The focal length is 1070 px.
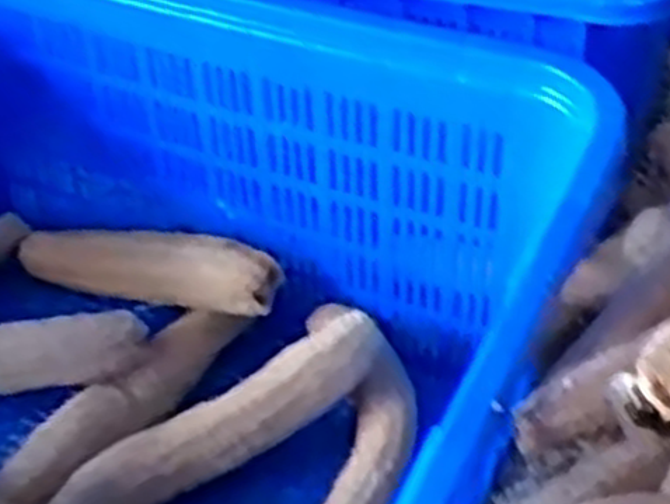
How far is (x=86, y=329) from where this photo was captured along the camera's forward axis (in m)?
1.053

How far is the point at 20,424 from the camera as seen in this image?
1.115m

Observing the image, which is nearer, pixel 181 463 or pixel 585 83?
pixel 585 83

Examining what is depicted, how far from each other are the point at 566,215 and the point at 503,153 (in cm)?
20.4

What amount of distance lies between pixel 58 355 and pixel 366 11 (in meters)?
0.439

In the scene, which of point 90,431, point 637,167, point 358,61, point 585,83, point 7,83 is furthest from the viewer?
point 637,167

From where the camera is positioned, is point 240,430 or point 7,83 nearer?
point 240,430

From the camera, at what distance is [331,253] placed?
1097 millimetres

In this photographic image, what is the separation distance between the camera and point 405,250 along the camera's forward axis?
3.510 feet

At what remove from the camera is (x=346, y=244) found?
1.082 meters

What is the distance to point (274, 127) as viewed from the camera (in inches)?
39.22

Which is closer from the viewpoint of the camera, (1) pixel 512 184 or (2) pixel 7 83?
(1) pixel 512 184

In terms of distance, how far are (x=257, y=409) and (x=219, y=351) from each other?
0.131 m

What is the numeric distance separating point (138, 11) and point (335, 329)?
361mm

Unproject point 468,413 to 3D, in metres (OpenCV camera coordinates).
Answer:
(0.076, 0.092, 0.617)

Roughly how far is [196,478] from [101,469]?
0.288 feet

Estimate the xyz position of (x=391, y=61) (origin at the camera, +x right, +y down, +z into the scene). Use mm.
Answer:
(50, -169, 938)

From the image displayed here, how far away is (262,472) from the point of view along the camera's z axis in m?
1.068

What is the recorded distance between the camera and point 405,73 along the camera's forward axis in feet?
3.056

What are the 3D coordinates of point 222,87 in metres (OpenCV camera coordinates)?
(-0.106, -0.154, 0.997)

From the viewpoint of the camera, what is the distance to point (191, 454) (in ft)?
3.300

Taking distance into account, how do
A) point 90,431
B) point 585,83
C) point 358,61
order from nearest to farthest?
point 585,83 → point 358,61 → point 90,431

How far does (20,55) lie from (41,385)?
35.2 cm
